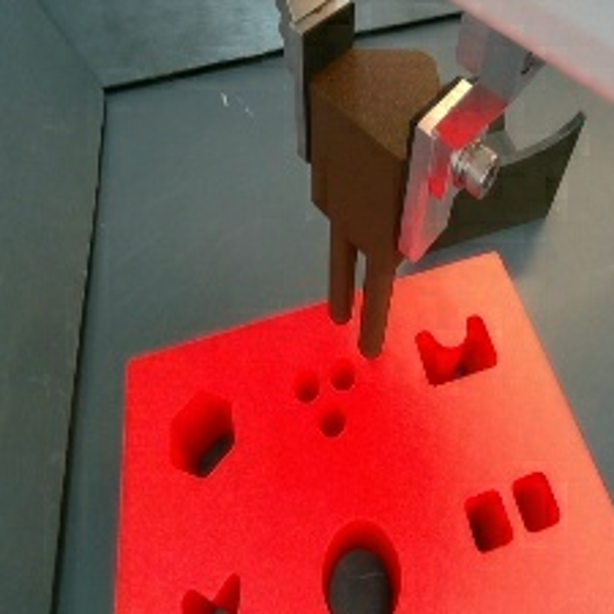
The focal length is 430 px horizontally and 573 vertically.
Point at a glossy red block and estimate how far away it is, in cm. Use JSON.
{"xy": [260, 454], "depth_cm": 21.4}
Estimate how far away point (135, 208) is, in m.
0.358
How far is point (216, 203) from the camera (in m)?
0.359
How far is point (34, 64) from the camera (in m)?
0.353
